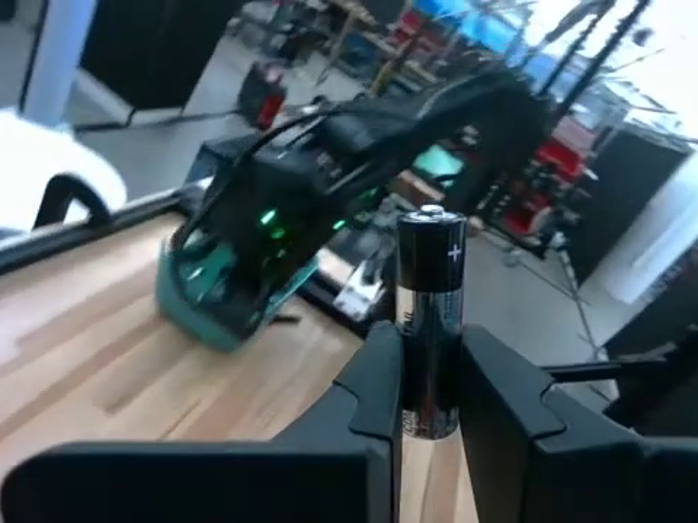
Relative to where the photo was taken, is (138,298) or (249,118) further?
(249,118)

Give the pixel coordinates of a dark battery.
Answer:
(431, 311)

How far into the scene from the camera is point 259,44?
5211 millimetres

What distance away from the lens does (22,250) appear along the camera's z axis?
0.527 metres

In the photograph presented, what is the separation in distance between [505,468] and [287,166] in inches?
13.62

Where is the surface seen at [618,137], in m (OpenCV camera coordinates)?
(2.582, -1.192, 4.277)

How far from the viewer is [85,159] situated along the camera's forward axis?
1.108 meters

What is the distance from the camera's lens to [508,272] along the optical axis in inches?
154.97

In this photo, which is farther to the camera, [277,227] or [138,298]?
[138,298]

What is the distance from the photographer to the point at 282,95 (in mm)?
4079

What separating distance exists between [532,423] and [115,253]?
2.078 ft

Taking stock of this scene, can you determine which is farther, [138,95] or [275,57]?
[275,57]

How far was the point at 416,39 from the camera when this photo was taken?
4.357m

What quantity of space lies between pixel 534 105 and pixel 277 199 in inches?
12.08

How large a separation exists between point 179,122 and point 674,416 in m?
3.397

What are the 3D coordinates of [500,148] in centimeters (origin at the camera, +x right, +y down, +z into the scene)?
(18.6, -13.8, 56.2)

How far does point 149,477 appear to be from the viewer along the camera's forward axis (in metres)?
0.036

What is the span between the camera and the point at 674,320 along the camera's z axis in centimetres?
277.3
